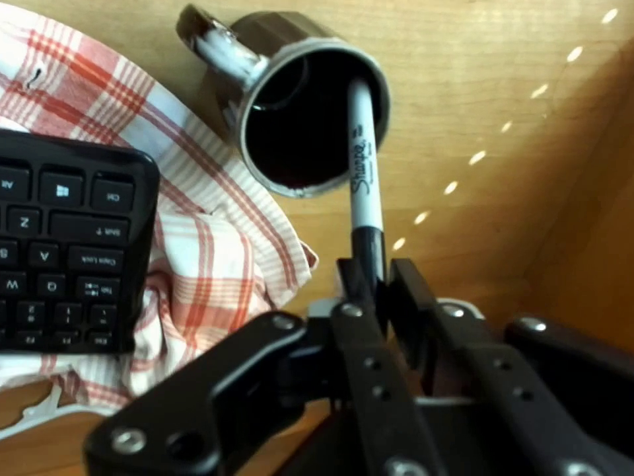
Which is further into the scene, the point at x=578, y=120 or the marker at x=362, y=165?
The point at x=578, y=120.
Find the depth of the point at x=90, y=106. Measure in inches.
9.5 inches.
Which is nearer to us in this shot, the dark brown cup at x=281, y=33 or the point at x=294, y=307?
The dark brown cup at x=281, y=33.
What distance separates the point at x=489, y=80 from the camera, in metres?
0.346 metres.
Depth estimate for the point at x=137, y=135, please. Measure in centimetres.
25.7 centimetres.
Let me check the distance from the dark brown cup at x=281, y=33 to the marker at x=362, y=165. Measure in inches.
2.8 inches.
